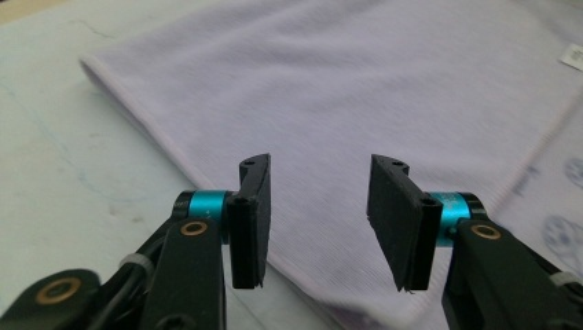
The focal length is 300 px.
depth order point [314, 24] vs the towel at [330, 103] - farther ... point [314, 24]
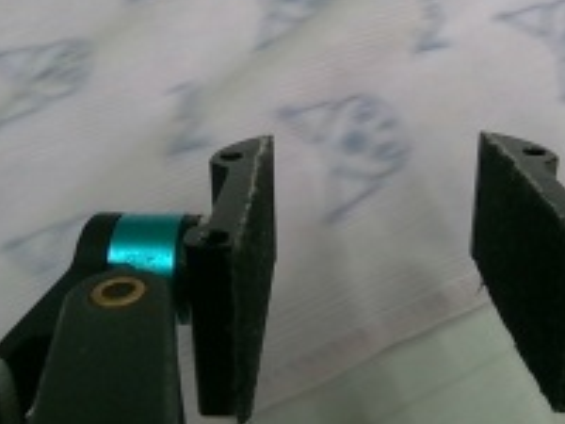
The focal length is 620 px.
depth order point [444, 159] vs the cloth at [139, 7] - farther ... cloth at [139, 7]
